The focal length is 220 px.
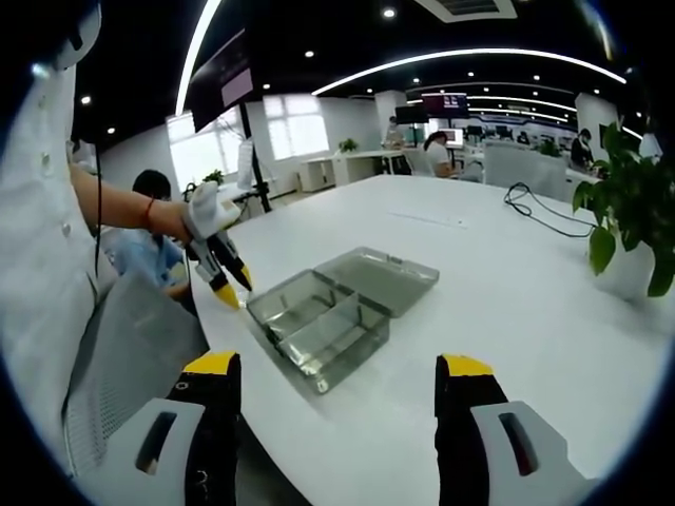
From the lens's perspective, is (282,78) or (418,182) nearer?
(418,182)

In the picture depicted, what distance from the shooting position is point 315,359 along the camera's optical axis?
197 mm

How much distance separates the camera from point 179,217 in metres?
0.282

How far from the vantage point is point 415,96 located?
183.23 inches

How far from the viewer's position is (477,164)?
2021mm

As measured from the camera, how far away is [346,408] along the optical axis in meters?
0.185

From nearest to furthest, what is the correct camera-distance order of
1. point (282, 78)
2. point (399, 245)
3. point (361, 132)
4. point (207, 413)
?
1. point (207, 413)
2. point (399, 245)
3. point (282, 78)
4. point (361, 132)

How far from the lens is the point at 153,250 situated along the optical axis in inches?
31.01

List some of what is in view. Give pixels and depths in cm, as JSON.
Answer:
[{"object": "box", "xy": [317, 328], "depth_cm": 24.4}]

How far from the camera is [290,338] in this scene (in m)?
0.218

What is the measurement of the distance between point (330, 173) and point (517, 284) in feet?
16.527

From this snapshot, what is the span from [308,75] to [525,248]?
568.9cm

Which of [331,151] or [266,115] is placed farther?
[331,151]

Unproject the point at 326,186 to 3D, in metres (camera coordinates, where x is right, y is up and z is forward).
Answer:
(-0.274, 1.694, 5.068)

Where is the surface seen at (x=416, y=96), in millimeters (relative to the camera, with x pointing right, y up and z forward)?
(2126, 4404, 4638)

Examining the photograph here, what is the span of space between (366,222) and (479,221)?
0.321 metres

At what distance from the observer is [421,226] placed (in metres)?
0.543

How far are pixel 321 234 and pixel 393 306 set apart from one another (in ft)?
1.199
